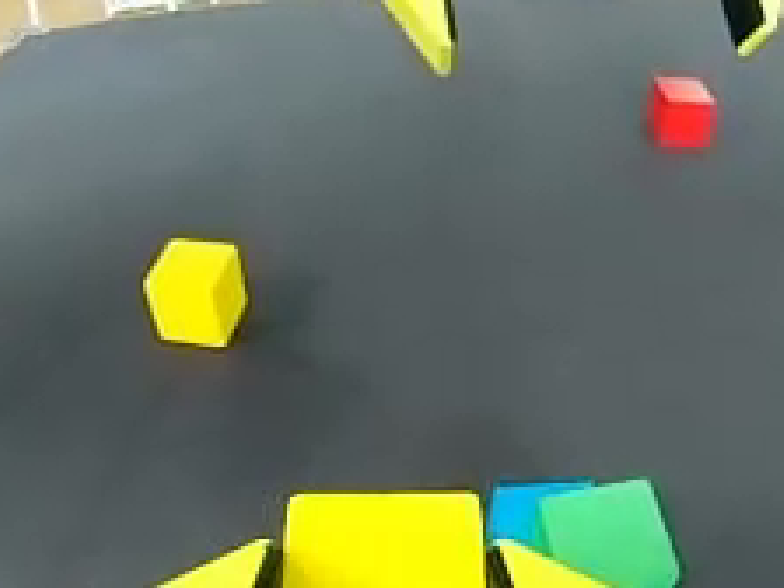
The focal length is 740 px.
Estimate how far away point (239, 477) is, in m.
0.25
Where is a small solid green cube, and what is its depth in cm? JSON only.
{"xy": [603, 533], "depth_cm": 16.5}
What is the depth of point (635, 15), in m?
0.55
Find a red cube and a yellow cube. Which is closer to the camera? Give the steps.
Red cube: pixel (680, 113), depth ≈ 39.1 cm
Yellow cube: pixel (197, 292), depth ≈ 27.7 cm
Compare the depths: 27.7 < 39.1
Closer to the camera: yellow cube
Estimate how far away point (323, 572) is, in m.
0.10
